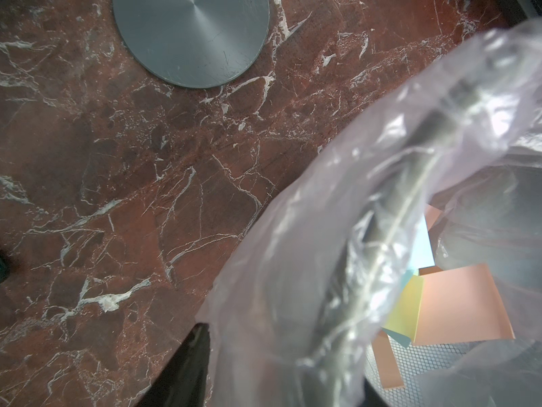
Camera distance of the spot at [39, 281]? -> About 26.8cm
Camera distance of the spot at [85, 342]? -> About 27.7cm
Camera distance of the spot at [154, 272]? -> About 29.3cm
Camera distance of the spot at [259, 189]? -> About 31.9cm
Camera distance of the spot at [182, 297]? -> About 29.9cm
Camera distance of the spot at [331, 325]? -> About 7.4cm
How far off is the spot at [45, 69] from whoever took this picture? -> About 26.9cm
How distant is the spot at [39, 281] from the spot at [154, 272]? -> About 13.7cm
